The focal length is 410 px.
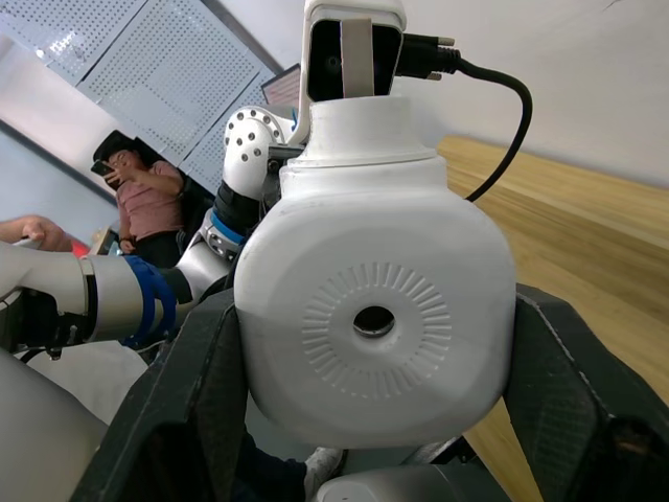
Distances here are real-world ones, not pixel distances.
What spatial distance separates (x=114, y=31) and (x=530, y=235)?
1.323m

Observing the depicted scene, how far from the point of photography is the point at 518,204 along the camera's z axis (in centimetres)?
54.6

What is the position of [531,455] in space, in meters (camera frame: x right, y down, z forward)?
(0.037, 0.039, 0.078)

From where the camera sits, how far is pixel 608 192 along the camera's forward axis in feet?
1.527

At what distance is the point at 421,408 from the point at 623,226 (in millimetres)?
451

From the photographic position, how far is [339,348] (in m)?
0.082

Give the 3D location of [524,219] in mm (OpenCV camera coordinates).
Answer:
(237, -45, 522)

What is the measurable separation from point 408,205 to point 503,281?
2.4 centimetres

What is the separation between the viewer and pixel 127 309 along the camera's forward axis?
11.68 inches

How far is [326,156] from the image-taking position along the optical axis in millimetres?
83

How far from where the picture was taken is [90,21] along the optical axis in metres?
1.180

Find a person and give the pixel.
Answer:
(146, 199)

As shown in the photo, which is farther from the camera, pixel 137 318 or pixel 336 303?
pixel 137 318

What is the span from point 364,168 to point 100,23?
1.481 meters

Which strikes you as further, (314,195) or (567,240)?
(567,240)

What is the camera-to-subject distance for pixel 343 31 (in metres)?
0.090

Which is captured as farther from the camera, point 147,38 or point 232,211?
point 147,38

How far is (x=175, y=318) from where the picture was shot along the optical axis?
329mm
